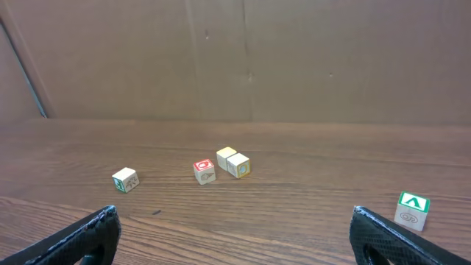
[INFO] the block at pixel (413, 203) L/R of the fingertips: right
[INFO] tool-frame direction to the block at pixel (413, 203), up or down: down
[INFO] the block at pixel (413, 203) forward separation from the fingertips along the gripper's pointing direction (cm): 16.0
